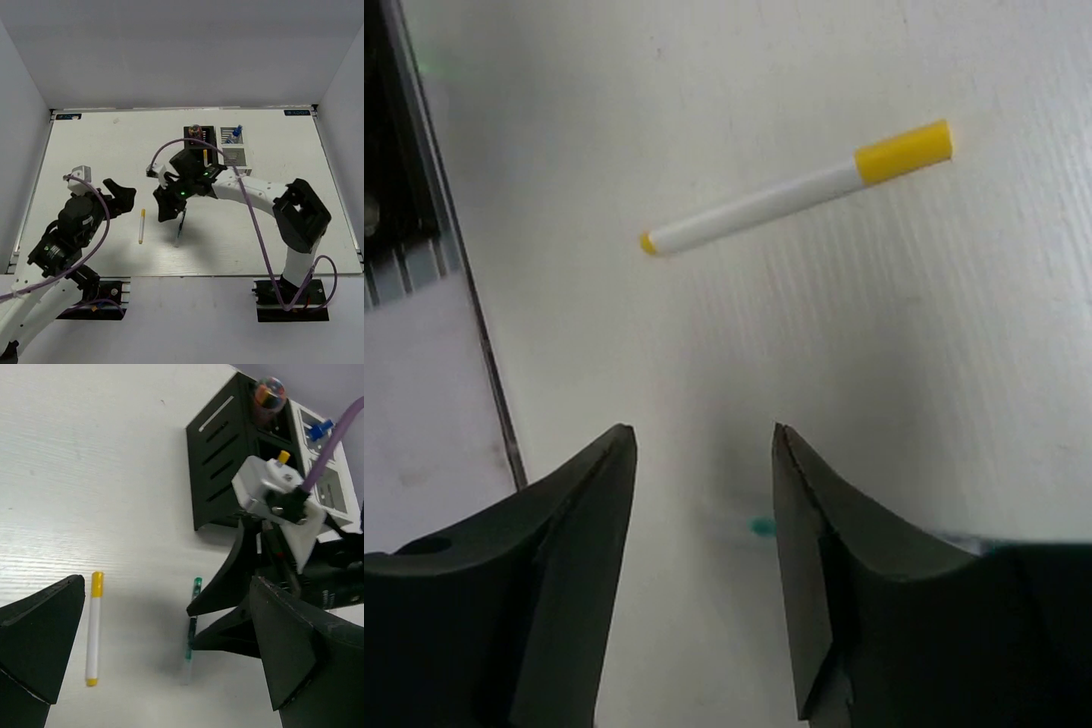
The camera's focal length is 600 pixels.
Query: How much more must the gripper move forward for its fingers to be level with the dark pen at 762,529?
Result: Along where the gripper points, the separation between its tips and the dark pen at 762,529 is 2.2 centimeters.
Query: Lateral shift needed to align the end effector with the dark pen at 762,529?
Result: Lining my fingers up with the dark pen at 762,529 takes a sideways move of 2.0 centimeters right.
